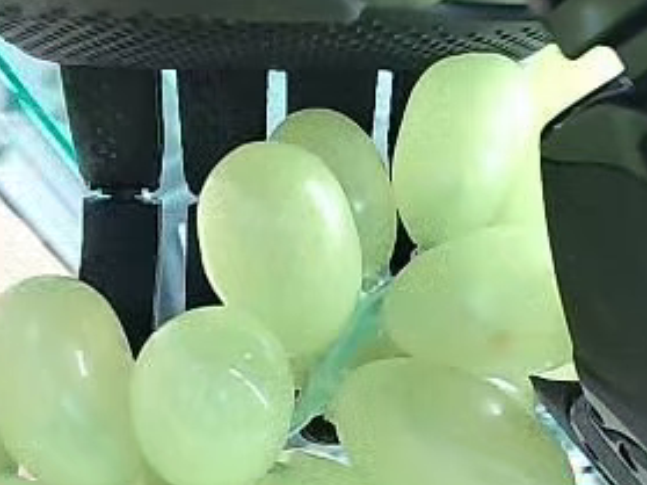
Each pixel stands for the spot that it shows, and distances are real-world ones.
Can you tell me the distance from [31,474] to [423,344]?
0.055 metres

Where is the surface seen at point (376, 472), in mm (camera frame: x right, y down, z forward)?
(7, 30, 92)

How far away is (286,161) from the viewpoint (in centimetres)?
9.1

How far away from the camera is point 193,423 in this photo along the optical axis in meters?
0.083

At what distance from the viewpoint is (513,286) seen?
0.090 m

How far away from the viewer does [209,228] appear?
95 millimetres

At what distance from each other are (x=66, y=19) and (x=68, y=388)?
44 millimetres

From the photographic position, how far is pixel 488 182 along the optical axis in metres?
0.097

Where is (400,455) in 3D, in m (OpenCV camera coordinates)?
(0.010, 0.027, 0.089)

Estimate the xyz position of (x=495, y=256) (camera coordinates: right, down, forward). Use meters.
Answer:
(0.022, 0.002, 0.092)

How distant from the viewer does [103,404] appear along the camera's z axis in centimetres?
8.8

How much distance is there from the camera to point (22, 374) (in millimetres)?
85

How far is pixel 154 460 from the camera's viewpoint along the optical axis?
8.7cm

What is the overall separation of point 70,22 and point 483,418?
0.215 ft

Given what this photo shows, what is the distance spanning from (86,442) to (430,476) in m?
0.043

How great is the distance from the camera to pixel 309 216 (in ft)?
0.293
